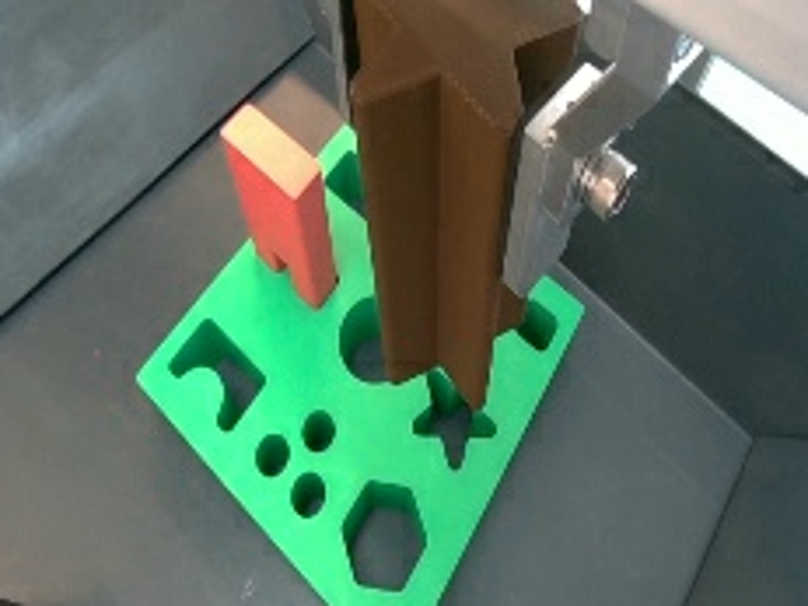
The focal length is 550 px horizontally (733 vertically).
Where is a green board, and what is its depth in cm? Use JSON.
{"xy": [281, 401], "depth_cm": 36.9}
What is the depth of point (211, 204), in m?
0.489
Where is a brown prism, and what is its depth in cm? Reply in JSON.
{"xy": [452, 57], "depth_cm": 11.8}
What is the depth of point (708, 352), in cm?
41.5
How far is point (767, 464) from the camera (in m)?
0.396
